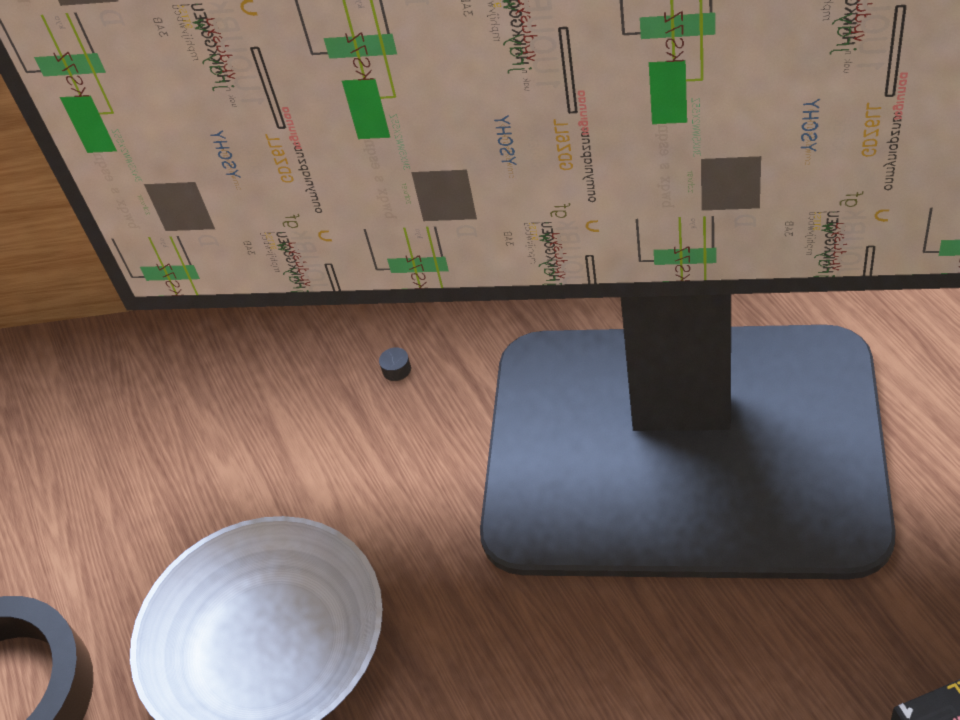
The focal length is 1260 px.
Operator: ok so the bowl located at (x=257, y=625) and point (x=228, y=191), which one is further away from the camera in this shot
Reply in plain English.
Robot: The bowl located at (x=257, y=625) sits farther back.
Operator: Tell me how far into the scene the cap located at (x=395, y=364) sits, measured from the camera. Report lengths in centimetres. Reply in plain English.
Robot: Depth: 77.5 centimetres.
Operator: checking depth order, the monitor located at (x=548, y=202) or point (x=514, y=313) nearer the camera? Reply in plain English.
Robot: I'd say the monitor located at (x=548, y=202).
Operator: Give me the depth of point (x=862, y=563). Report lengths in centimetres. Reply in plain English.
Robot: Maybe 64.2 centimetres.
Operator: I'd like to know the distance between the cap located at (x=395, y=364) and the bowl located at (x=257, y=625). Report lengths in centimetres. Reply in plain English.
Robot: Roughly 18.4 centimetres in a straight line.
